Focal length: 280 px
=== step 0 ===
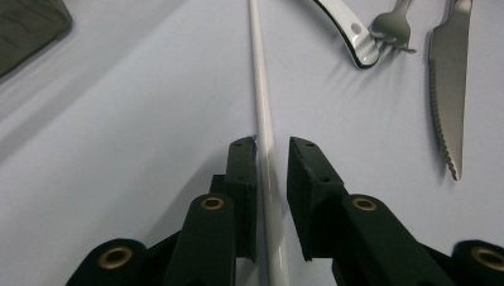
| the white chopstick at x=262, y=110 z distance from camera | 13.3 centimetres. |
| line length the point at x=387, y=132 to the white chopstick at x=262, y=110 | 6.3 centimetres. |
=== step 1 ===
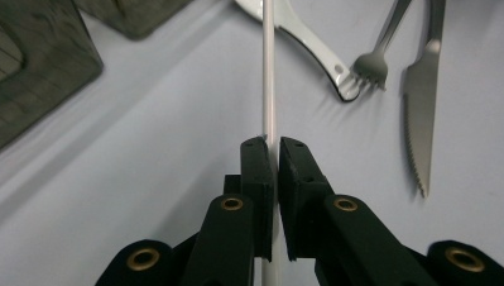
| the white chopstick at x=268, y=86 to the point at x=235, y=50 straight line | 8.4 centimetres. |
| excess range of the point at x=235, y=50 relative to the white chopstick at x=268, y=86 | 7.2 centimetres. |
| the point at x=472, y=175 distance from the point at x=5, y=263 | 24.2 centimetres. |
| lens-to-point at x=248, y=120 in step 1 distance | 16.4 centimetres. |
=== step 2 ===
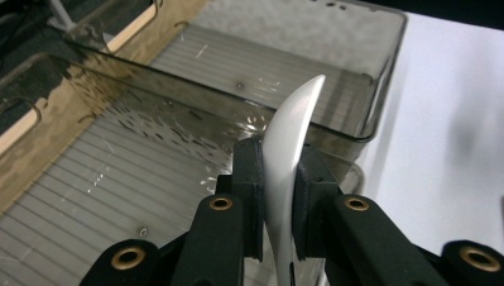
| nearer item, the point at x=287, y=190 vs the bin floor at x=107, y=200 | The point at x=287, y=190. |
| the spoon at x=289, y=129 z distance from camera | 10.2 centimetres. |
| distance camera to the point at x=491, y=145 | 25.3 centimetres. |
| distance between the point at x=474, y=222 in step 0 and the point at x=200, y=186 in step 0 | 12.3 centimetres. |
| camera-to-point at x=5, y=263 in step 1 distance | 11.7 centimetres. |
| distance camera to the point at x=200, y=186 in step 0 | 11.6 centimetres. |
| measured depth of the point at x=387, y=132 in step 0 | 13.7 centimetres. |
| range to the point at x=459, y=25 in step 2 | 34.7 centimetres. |
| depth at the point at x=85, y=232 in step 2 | 21.1 centimetres. |
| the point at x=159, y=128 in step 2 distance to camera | 23.5 centimetres. |
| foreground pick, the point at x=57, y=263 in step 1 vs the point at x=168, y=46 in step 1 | The point at x=57, y=263 in step 1. |
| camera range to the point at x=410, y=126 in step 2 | 26.5 centimetres. |
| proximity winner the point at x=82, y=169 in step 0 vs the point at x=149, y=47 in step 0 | The point at x=82, y=169 in step 0. |
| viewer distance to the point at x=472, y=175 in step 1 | 16.1 centimetres. |
